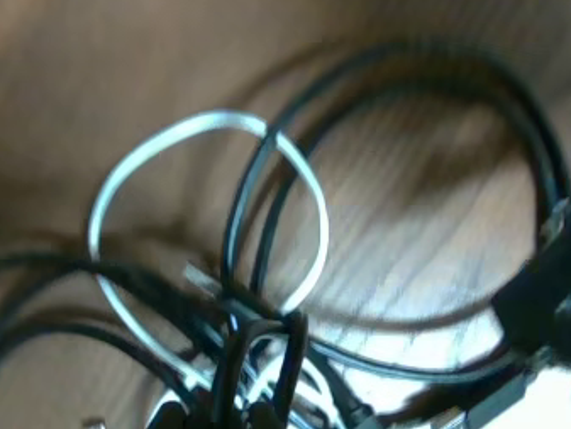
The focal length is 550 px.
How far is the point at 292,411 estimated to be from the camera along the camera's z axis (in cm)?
19.9

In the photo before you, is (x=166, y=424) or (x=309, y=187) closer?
(x=166, y=424)

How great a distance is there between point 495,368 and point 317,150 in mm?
106

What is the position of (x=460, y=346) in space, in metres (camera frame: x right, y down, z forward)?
(0.065, 0.050, 0.215)

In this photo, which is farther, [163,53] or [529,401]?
[529,401]

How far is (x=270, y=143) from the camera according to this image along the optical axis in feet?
0.659

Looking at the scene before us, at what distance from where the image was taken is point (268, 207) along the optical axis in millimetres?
202

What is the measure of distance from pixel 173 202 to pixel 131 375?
64mm

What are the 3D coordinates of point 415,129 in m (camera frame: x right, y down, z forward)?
(0.047, -0.031, 0.214)

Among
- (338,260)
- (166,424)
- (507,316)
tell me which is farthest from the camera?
(338,260)

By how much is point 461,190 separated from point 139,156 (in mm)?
120

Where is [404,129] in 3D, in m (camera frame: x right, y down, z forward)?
(0.043, -0.031, 0.213)

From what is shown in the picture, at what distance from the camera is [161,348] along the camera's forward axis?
0.192 metres

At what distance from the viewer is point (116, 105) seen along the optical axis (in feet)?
0.631

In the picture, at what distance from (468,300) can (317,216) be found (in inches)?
2.60

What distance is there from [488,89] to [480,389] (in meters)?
0.113

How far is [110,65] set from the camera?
0.631ft

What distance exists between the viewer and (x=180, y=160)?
19.6 cm

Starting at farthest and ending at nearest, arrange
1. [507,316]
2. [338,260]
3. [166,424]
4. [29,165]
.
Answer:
[338,260] > [29,165] > [507,316] > [166,424]

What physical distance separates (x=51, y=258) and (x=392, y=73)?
14.1cm

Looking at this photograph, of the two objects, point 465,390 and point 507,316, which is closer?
point 507,316

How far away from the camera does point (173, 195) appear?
0.642 ft

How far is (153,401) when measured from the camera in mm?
192
